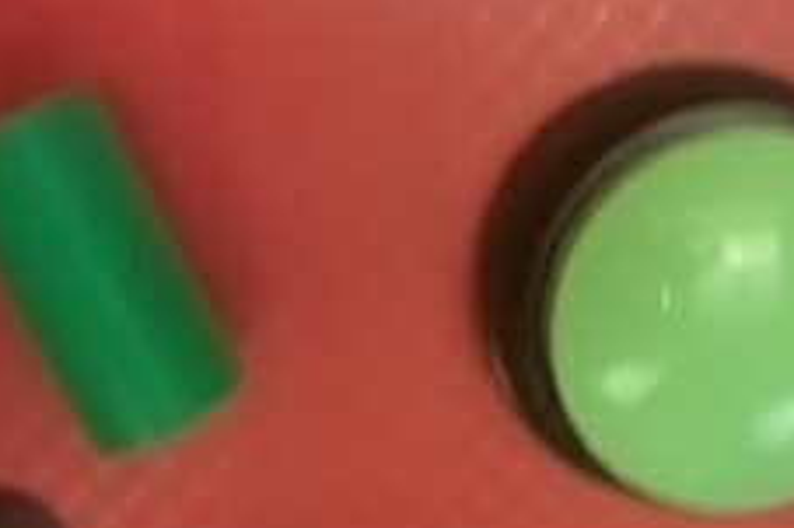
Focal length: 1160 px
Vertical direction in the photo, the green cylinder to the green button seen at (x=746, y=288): down.
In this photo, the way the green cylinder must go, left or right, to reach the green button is right.
